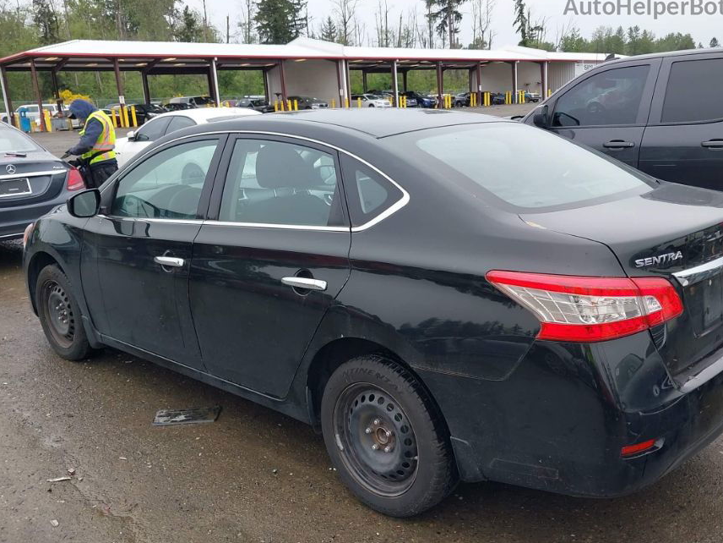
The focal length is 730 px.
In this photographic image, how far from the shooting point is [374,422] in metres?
3.09

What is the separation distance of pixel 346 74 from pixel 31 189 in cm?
3855

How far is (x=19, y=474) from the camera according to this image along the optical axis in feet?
11.9

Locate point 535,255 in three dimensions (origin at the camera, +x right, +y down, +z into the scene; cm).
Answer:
(61, -5, 252)

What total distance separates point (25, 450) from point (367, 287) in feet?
7.36

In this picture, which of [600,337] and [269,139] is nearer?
[600,337]

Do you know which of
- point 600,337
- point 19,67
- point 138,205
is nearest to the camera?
point 600,337

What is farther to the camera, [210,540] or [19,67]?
[19,67]

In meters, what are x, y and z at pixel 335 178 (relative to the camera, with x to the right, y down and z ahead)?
(-0.11, -0.41, 3.21)

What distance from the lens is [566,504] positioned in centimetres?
317

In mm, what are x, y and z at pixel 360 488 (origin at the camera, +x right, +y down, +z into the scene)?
(-5, 954, 3178)

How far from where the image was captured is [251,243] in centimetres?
341

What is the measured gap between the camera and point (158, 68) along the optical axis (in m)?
44.1

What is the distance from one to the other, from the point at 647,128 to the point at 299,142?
3.78m

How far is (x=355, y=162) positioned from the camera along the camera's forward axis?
3145 millimetres

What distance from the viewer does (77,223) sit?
4643 millimetres

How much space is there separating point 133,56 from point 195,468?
35.1 m

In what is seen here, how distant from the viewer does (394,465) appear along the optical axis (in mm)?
3038

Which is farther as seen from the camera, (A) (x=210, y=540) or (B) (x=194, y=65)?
(B) (x=194, y=65)

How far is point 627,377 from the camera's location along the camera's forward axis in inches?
94.1

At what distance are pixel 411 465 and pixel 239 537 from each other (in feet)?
2.57

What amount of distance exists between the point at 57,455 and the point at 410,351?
7.11ft

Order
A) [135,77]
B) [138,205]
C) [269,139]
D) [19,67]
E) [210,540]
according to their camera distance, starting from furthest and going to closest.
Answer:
[135,77] > [19,67] > [138,205] > [269,139] > [210,540]
